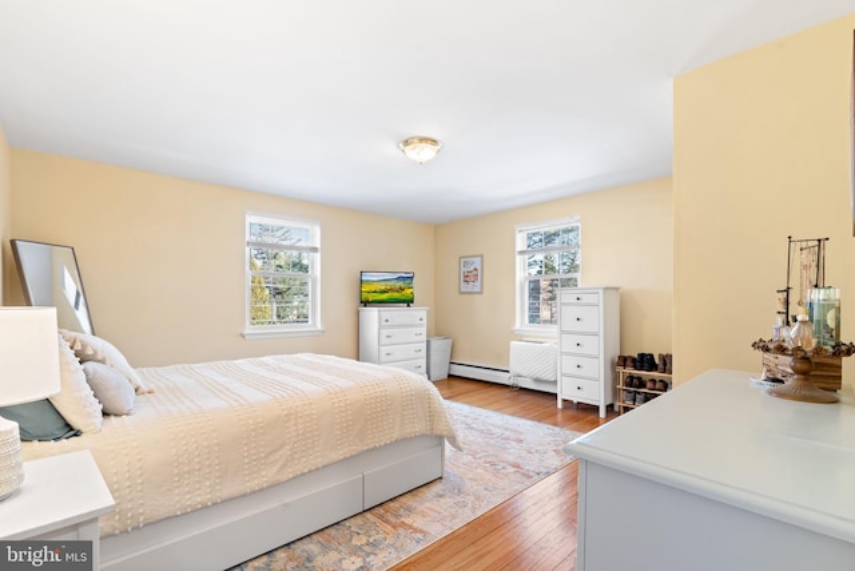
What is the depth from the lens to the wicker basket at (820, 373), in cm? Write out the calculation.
Edge pixels: (762, 369), (842, 374)
Real size parallel to the image plane ~ 26.6 cm
Size in pixels = sqrt((842 - 762)**2 + (374 - 369)**2) = 80 px
Focal length ~ 400 px
Distance from the camera = focal length * real size / size in pixels = 400 * 26.6 / 80 = 133.0 cm
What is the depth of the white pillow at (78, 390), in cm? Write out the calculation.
Edge pixels: (58, 338), (102, 426)
Real size parallel to the image plane ~ 37.7 cm
Size in pixels = sqrt((102 - 58)**2 + (426 - 338)**2) = 98 px
Distance from the camera = focal length * real size / size in pixels = 400 * 37.7 / 98 = 153.9 cm
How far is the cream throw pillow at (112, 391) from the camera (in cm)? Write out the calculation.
Edge pixels: (93, 361), (123, 415)
Real size parallel to the image plane ~ 26.8 cm
Size in pixels = sqrt((123 - 93)**2 + (415 - 361)**2) = 62 px
Distance from the camera = focal length * real size / size in pixels = 400 * 26.8 / 62 = 172.9 cm
